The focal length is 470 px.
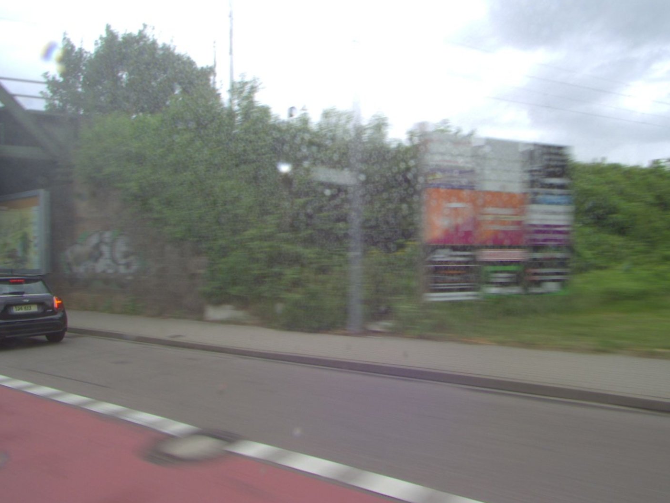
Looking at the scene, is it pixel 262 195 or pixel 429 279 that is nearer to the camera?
pixel 429 279

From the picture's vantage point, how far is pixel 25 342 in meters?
10.1

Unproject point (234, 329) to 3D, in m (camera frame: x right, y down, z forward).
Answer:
(-2.25, 1.69, 10.74)

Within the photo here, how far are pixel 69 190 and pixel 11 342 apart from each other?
25.0 ft

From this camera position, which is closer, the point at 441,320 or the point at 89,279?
the point at 441,320

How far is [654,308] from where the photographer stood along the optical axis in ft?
34.6

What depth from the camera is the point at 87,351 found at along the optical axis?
30.0 feet

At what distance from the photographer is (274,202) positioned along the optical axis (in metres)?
14.5

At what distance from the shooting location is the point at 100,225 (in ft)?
50.5

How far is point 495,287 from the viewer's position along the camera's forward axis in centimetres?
1002

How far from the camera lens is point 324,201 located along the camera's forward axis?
579 inches

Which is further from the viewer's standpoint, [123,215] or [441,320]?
[123,215]

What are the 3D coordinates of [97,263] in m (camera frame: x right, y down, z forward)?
(-7.53, 0.38, 15.47)

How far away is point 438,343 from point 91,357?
6.14 metres

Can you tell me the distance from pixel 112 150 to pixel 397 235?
9.93 metres

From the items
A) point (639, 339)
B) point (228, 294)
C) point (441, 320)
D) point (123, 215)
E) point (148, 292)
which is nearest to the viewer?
point (639, 339)

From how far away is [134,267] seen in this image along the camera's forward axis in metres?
14.3

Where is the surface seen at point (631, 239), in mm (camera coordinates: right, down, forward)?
(12019, -480, 18274)

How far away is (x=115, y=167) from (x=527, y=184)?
12.1m

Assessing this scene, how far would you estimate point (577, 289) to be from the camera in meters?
11.5

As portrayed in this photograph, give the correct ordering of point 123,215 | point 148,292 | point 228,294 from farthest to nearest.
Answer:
point 123,215 → point 148,292 → point 228,294

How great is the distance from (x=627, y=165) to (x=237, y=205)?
861 inches

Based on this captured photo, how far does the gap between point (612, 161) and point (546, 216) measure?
1812cm
